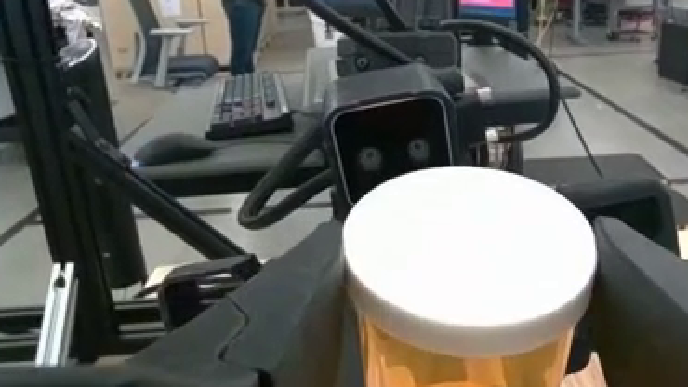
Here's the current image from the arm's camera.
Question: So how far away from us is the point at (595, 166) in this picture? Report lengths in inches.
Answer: 120.7 in

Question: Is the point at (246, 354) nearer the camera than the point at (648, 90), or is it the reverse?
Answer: The point at (246, 354)

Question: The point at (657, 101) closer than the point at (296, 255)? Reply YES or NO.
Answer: NO

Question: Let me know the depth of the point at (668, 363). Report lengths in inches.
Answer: 2.9 in

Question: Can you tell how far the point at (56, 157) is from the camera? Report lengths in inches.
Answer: 22.5 in

